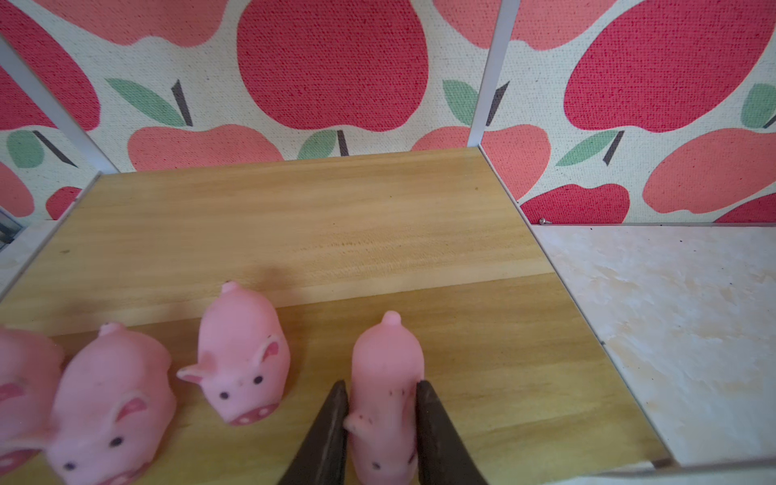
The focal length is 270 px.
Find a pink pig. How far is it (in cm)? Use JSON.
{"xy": [378, 425], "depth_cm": 8.0}
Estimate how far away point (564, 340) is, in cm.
12.8
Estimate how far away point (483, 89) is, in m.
0.196
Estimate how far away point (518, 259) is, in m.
0.158
